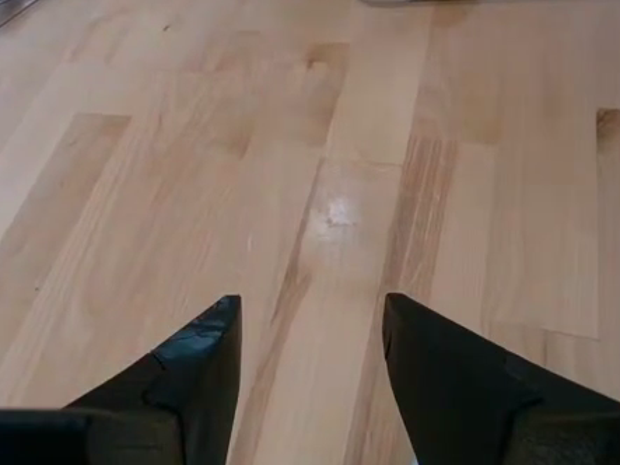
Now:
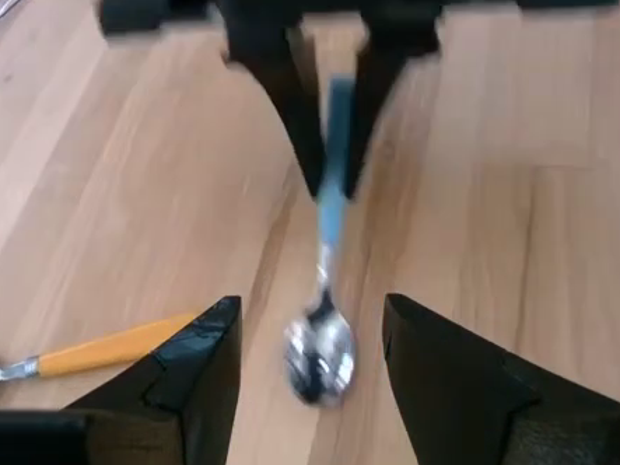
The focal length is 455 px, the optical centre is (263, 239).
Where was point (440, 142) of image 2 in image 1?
[444, 287]
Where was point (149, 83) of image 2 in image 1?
[123, 166]
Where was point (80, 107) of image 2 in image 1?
[42, 183]
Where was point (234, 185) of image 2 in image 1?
hidden
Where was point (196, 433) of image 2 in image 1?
on the gripper
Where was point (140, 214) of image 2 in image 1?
[106, 331]
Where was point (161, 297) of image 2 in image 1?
hidden
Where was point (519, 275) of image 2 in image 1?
hidden
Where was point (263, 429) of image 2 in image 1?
out of view
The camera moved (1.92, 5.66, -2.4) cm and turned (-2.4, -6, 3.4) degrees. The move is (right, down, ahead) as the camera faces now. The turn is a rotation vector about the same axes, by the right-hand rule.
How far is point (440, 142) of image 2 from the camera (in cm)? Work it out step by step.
Match in image 1: (444, 287)
Lens distortion: small
Without the rotation = (444, 287) rotated by (2.4, 6, -3.4) degrees = (503, 257)
Disparity in y = 257 − 142 = 115 px
Pixels from centre = 257 − 239 = 18 px
Depth = (focal length × move down − pixels from centre × move ahead) / disparity = (455 × 5.66 − 18 × (-2.4)) / 115 = (2575.3 − (-43.2)) / 115 = 2618.5 / 115 = 22.8 cm
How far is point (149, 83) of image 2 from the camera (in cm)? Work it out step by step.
Match in image 1: (123, 166)
Lens distortion: small
Without the rotation = (123, 166) rotated by (2.4, 6, -3.4) degrees = (168, 155)
Disparity in y = 155 − 83 = 72 px
Pixels from centre = 155 − 239 = -84 px
Depth = (focal length × move down − pixels from centre × move ahead) / disparity = (455 × 5.66 − (-84) × (-2.4)) / 72 = (2575.3 − 201.6) / 72 = 2373.7 / 72 = 33.0 cm
